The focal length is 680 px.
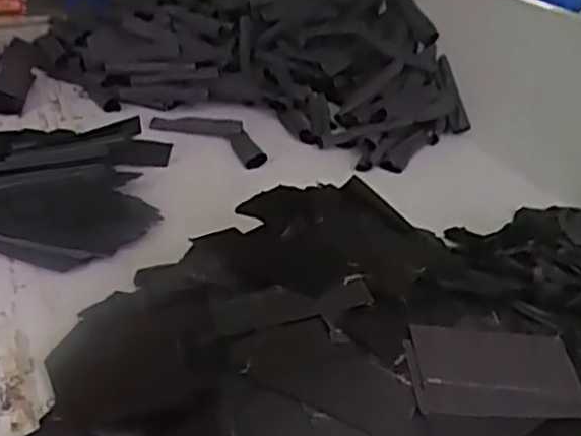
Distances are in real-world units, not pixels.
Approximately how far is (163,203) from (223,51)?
16.34 inches

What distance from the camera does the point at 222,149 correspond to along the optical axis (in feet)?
3.654

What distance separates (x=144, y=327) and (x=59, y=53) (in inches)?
37.31

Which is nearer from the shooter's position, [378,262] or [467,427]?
[467,427]

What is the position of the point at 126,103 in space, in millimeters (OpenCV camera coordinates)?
(-305, -213, 1244)

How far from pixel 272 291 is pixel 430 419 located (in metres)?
0.154

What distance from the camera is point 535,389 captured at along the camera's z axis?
47.3 centimetres

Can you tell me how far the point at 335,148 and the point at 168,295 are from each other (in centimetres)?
58.7

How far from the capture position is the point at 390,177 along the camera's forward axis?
108.3 centimetres

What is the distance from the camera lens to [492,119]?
1.302 meters

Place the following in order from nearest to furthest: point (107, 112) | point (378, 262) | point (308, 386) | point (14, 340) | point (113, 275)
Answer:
point (308, 386) < point (378, 262) < point (14, 340) < point (113, 275) < point (107, 112)

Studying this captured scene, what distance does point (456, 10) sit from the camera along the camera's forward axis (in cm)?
135.0

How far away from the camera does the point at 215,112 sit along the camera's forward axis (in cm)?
126.5

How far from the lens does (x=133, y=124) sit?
3.020 ft

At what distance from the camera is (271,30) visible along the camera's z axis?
1.357 metres

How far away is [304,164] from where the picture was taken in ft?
3.608

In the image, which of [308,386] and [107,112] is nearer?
[308,386]

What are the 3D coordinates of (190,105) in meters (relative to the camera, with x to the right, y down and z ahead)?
(-0.184, -0.207, 1.243)

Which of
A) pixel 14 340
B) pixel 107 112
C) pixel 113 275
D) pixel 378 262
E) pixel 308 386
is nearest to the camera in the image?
pixel 308 386

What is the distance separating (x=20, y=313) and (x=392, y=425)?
40.8 cm

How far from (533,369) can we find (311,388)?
0.157 meters

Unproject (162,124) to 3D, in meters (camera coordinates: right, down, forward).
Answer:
(-0.226, -0.165, 1.184)

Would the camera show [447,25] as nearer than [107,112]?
No
